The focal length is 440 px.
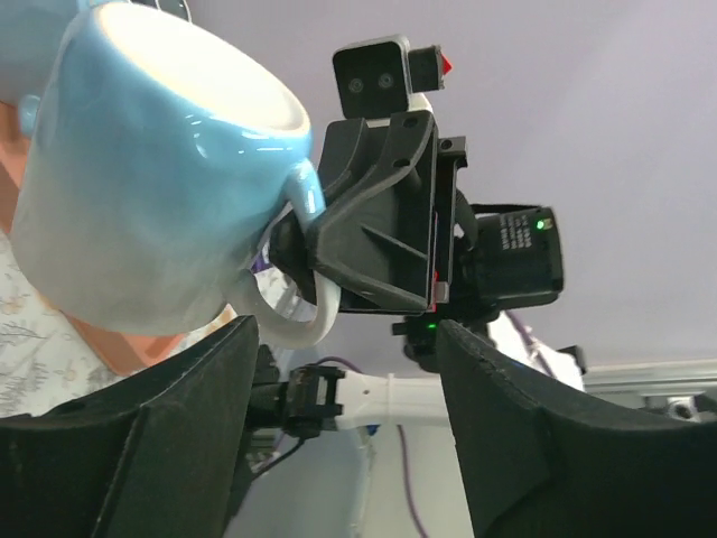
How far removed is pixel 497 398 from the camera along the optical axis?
87 millimetres

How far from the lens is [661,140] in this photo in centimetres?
58.8

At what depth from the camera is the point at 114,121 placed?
0.367ft

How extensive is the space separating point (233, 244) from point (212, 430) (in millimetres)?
64

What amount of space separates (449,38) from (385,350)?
1.876ft

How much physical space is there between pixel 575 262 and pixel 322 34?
1.720 feet

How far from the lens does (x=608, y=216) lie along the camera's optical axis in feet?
2.16

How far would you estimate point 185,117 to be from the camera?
4.47 inches

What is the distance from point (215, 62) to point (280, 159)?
4.2 cm

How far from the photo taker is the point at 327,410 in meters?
0.54

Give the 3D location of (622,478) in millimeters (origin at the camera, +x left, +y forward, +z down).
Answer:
(-33, 52, 24)

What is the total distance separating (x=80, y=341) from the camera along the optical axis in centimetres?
39.0

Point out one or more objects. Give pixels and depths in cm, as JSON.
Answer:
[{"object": "mug", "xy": [157, 167], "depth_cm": 11.8}]

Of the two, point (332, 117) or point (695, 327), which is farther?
point (695, 327)

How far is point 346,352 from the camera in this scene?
929mm

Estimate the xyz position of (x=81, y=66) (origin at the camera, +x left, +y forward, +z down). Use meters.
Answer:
(0.069, 0.111, -0.053)

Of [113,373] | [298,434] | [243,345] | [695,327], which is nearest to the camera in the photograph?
[243,345]

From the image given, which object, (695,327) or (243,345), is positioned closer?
(243,345)
